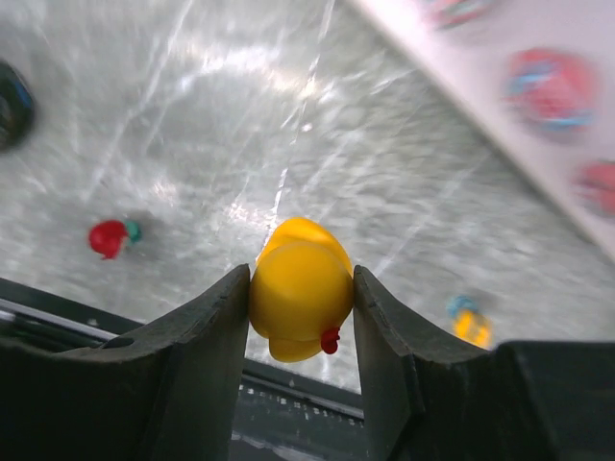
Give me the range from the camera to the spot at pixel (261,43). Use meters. 0.337
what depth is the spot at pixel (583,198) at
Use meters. 0.279
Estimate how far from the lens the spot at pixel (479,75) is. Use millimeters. 267
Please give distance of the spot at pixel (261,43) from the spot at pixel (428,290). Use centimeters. 28.2
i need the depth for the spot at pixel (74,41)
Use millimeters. 353
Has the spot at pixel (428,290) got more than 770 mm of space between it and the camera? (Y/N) N
